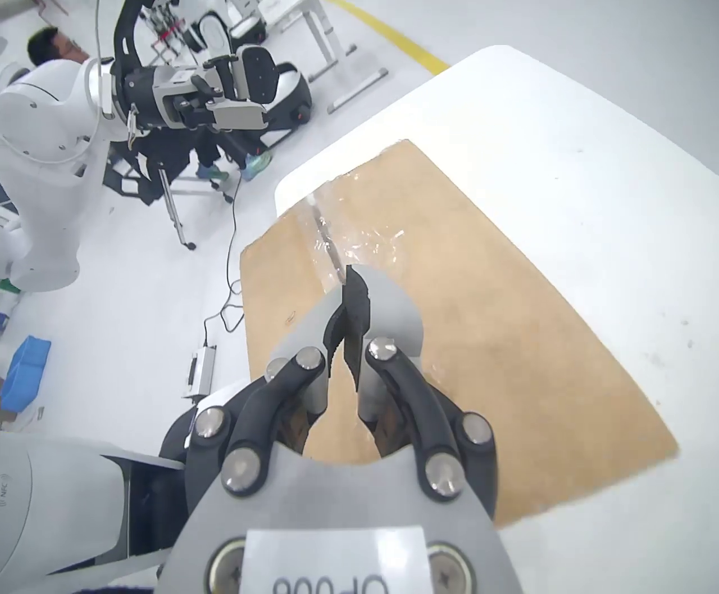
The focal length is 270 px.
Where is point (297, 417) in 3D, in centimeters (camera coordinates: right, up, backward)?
(-1.5, -3.9, -8.1)

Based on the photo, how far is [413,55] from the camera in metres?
1.685

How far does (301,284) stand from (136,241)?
2.830m

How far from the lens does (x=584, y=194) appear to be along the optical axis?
0.320 meters

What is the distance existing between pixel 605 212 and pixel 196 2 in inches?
83.14

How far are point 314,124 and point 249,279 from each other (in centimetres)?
194.3

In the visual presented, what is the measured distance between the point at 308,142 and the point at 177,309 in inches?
54.57

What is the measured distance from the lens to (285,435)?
7.4 centimetres

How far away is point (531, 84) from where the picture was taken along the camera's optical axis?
0.429 meters

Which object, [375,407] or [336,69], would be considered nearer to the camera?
[375,407]

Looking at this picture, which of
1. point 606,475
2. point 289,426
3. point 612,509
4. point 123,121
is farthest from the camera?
point 123,121

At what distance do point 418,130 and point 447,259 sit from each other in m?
0.435

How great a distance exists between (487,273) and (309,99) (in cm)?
218.2

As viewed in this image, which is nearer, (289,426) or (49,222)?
(289,426)

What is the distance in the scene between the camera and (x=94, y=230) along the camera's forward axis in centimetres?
305.6

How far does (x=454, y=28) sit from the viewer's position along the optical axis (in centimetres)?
161.6

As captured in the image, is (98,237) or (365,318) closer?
(365,318)

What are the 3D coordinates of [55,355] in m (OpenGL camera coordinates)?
(-2.499, -0.562, -2.171)

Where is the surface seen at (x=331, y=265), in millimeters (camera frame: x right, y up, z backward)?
(-17, 23, -254)

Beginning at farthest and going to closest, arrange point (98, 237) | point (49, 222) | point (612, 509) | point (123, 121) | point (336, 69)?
point (98, 237) → point (336, 69) → point (49, 222) → point (123, 121) → point (612, 509)

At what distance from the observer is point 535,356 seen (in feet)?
0.488

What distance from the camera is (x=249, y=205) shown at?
1799 millimetres

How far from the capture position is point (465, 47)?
1491 millimetres
